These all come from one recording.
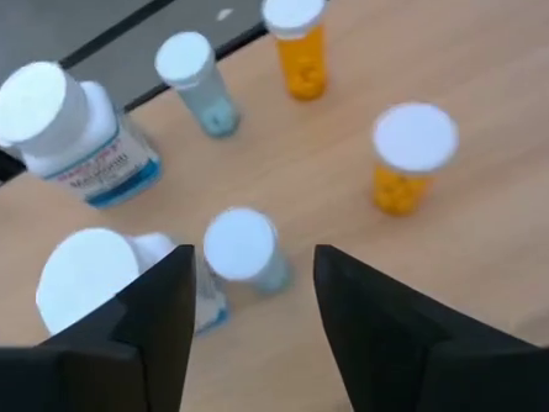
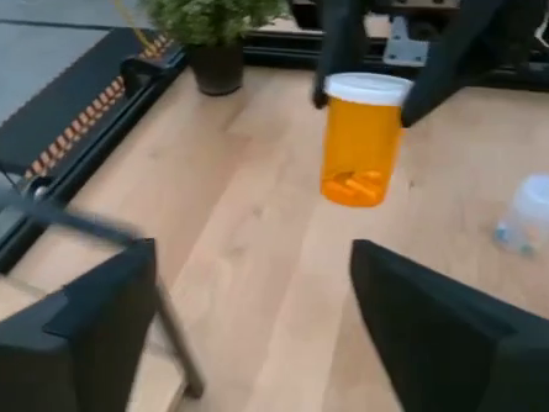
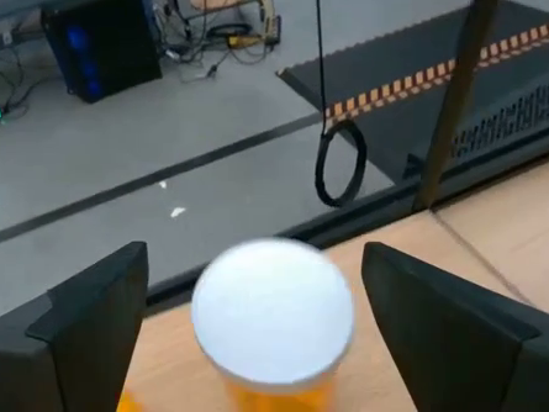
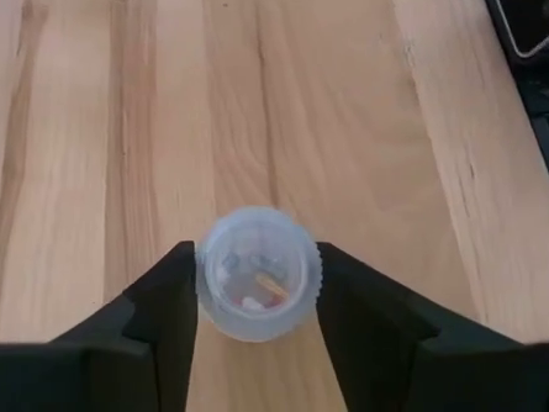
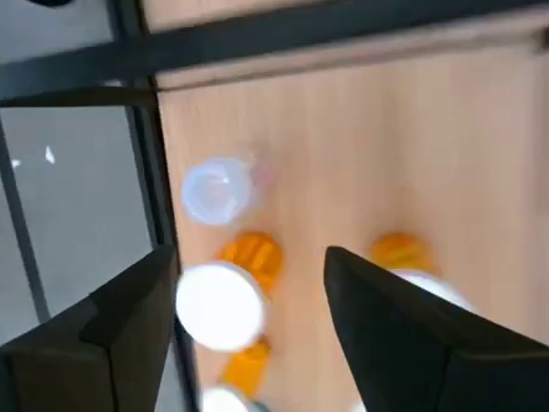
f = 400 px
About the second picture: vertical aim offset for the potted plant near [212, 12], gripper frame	up: 9.2 cm
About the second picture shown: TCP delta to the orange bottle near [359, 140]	right: 6.3 cm, up: 1.1 cm and forward: 10.7 cm
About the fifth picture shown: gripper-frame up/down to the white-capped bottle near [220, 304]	down: 5.6 cm
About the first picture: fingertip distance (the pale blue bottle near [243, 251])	3.5 cm
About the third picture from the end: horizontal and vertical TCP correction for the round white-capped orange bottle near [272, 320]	right: 0.5 cm and down: 1.2 cm
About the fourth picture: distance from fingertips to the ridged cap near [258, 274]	1.4 cm
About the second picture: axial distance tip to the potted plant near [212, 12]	36.4 cm
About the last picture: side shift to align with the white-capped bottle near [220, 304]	left: 0.9 cm
